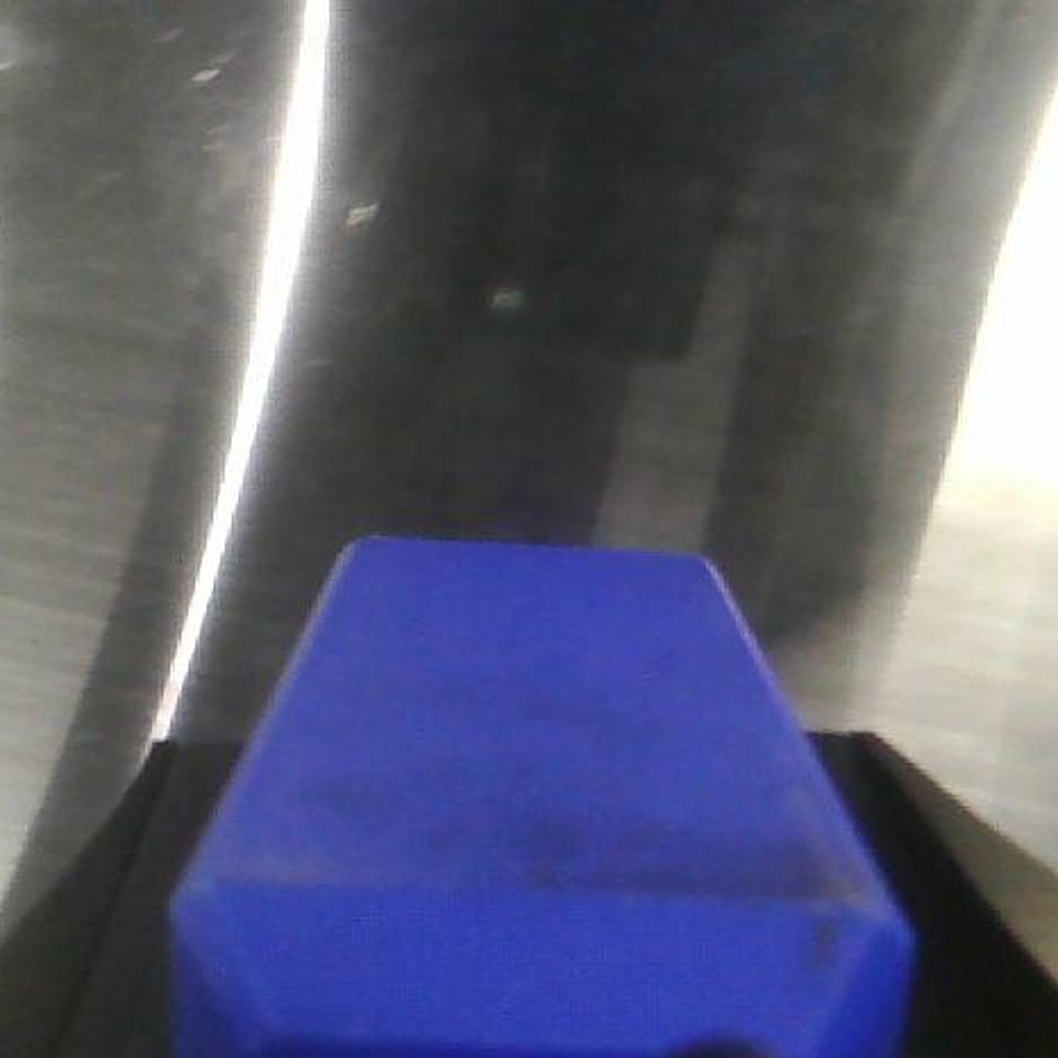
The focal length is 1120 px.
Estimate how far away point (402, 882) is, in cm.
6.9
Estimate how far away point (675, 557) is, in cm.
12.1
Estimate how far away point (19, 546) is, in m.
0.233
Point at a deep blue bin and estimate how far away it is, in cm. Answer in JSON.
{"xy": [532, 841], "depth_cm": 7.4}
